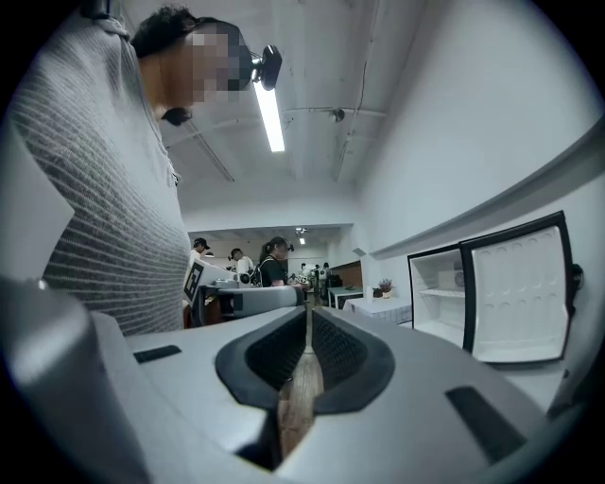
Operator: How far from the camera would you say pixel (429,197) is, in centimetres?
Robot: 103 cm
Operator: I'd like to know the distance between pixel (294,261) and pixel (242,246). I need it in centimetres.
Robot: 177 cm
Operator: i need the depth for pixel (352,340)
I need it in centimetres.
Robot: 6 cm
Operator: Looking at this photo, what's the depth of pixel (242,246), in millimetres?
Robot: 4423 mm
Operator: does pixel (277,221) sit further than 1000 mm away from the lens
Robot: Yep
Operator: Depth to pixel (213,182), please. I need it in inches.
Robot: 115 in
